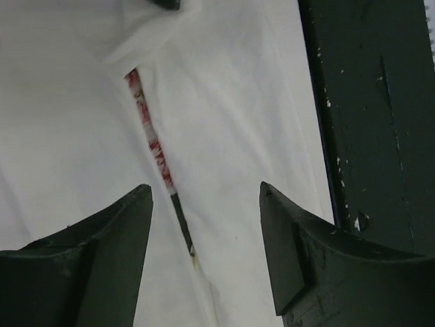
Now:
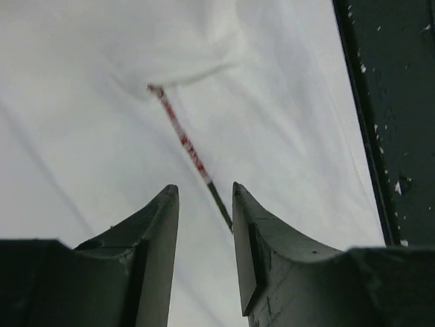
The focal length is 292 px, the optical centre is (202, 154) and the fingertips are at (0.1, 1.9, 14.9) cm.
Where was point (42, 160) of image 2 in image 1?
out of view
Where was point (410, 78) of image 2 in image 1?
[367, 119]
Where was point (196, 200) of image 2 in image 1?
[156, 211]
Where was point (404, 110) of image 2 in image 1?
[362, 148]
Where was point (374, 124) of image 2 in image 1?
[336, 157]
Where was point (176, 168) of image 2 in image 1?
[141, 172]
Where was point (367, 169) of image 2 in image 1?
[329, 201]
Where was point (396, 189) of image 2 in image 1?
[355, 225]
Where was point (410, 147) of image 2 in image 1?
[368, 184]
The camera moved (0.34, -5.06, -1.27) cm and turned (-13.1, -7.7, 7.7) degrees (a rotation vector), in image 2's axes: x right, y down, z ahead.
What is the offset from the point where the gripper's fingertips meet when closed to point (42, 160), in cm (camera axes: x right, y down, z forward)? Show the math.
In image 1: out of view, so can't triangulate
Estimated depth ≈ 26.2 cm
Right of the camera ≈ -14.5 cm
Down from the camera ≈ 0.6 cm
From the fingertips = (right, down, depth) - fingertips = (-14.5, 0.6, 26.2) - (0.1, 1.9, 14.9) = (-14.6, -1.3, 11.3) cm
Between the fingers? no
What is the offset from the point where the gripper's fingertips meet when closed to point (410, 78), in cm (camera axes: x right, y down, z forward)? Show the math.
In image 1: (367, 119)
Lens distortion: small
With the camera's turn undone = (367, 119) rotated by (13.1, 7.7, -7.7) degrees = (425, 12)
Shift in y = 12 - 78 = -66 px
Pixels from centre = 12 - 154 = -142 px
Depth = (focal length · move down - pixels from centre · move ahead) / shift = (292 · (-5.06) - (-142) · (-1.27)) / (-66) = (-1477.52 - 180.34) / (-66) = -1657.86 / (-66) = 25.1 cm
Right of the camera ≈ 18.1 cm
Down from the camera ≈ -6.6 cm
From the fingertips = (right, down, depth) - fingertips = (18.1, -6.6, 25.1) - (0.1, 1.9, 14.9) = (18.0, -8.5, 10.2) cm
Between the fingers? no
